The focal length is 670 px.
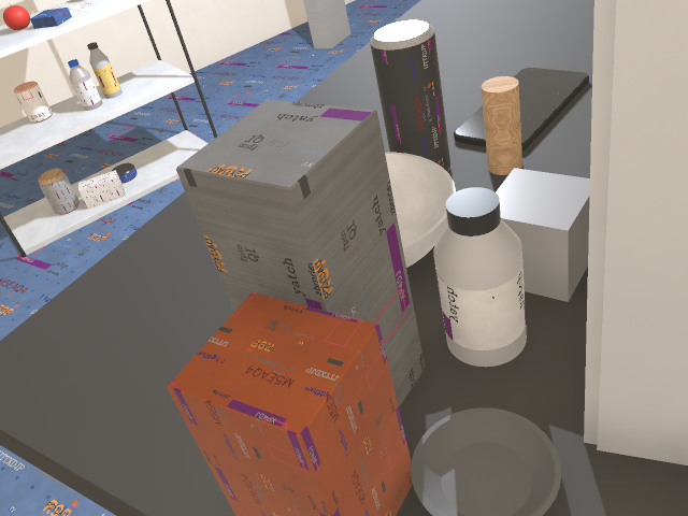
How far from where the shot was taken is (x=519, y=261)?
15.29 inches

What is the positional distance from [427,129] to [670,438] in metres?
0.32

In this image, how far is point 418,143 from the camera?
1.893 ft

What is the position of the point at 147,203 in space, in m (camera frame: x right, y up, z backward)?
(-0.636, 0.176, -2.171)

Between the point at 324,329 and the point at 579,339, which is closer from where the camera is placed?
the point at 324,329

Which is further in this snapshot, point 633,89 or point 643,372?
point 643,372

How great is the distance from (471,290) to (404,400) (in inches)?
3.29

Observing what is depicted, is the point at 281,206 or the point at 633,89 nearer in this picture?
the point at 633,89

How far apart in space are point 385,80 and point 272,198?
293 millimetres

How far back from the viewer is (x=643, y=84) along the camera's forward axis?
0.23 metres

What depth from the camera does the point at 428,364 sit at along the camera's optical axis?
435 millimetres

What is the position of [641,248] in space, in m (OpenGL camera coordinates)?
(0.122, 0.004, -0.274)

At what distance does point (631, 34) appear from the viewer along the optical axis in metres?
0.22

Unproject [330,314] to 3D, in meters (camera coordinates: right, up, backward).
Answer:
(-0.006, -0.026, -0.310)

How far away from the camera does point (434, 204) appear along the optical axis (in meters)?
0.54

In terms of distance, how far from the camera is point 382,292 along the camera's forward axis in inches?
14.34

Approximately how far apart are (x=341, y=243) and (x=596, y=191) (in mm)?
116

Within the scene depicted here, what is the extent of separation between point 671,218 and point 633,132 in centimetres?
4.1

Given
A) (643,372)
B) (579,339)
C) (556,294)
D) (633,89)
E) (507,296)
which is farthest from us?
(556,294)

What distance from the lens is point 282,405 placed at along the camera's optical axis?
0.893 ft

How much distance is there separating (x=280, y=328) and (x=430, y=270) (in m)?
0.22

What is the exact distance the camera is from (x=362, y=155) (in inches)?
12.63

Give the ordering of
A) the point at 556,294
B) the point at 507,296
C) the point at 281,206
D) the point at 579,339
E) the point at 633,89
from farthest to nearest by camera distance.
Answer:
the point at 556,294 → the point at 579,339 → the point at 507,296 → the point at 281,206 → the point at 633,89
